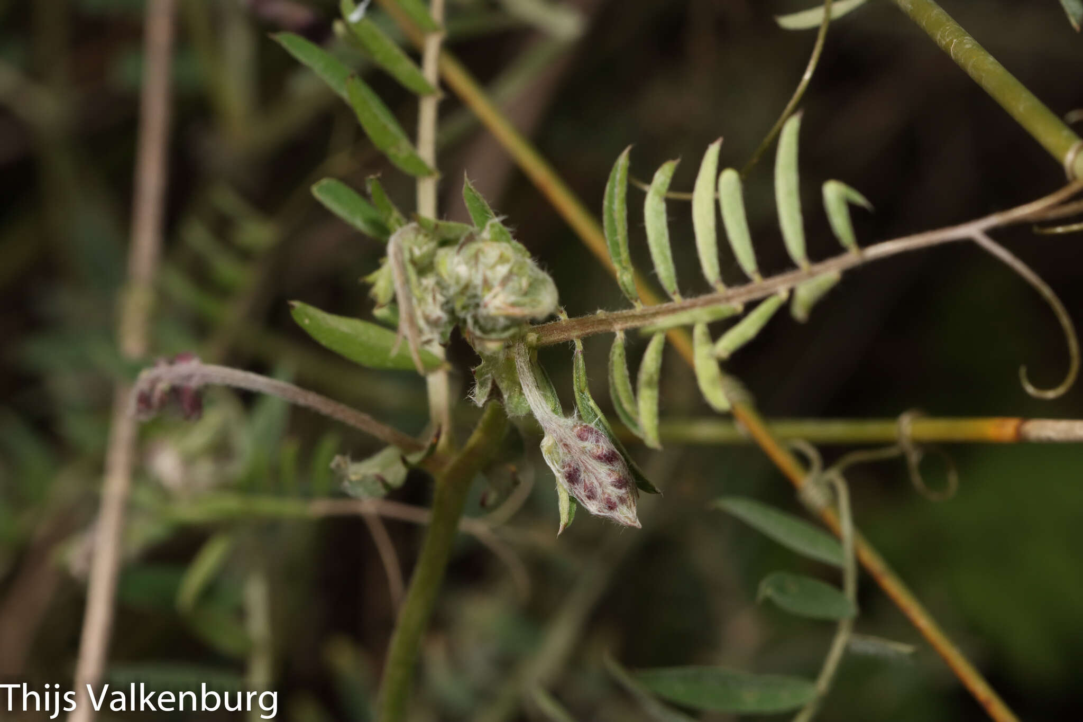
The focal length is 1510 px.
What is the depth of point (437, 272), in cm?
12.1
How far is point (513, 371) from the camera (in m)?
0.123
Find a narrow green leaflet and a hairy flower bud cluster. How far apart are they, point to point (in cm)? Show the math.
Narrow green leaflet: pixel (620, 225), depth ≈ 13.2 cm
Hairy flower bud cluster: pixel (466, 284), depth ≈ 11.8 cm
Gap in the image plane ≈ 1.4 cm
Depth gap = 13.2 - 11.8 = 1.4 cm
Total distance = sqrt(gap in the image plane^2 + depth gap^2) = sqrt(1.4^2 + 1.4^2) = 2.0 cm
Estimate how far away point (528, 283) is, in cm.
11.7
